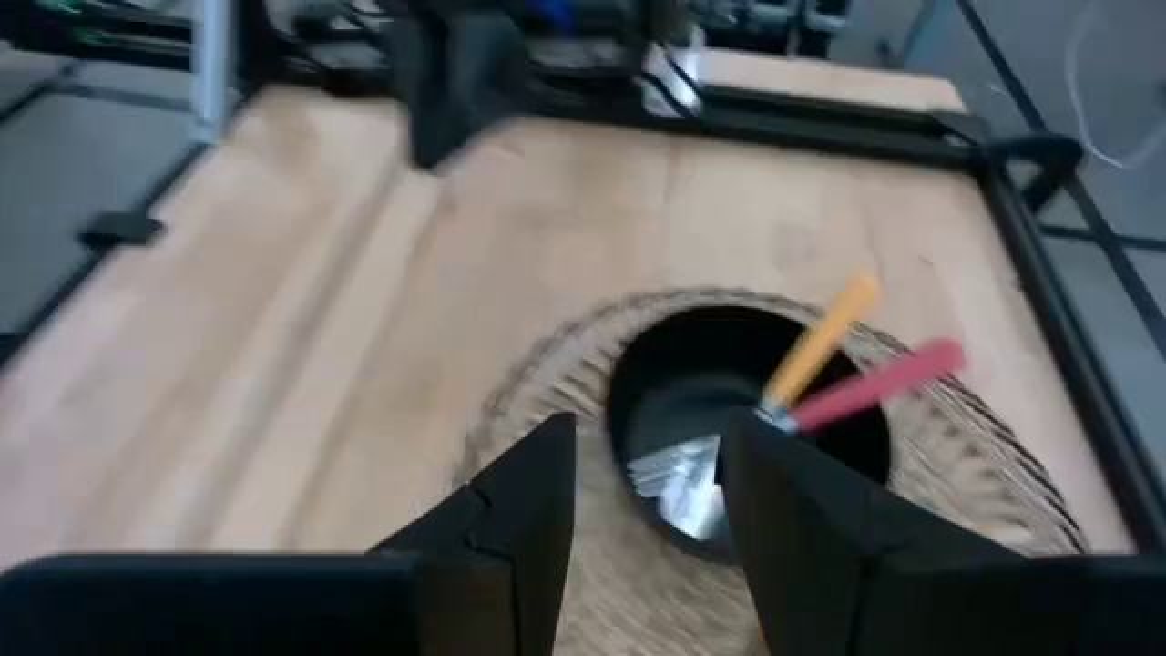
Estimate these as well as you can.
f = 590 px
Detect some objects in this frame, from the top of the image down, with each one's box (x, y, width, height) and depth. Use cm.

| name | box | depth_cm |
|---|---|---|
| round woven placemat | [454, 288, 630, 368] | 31.7 |
| black bowl | [605, 306, 286, 257] | 39.2 |

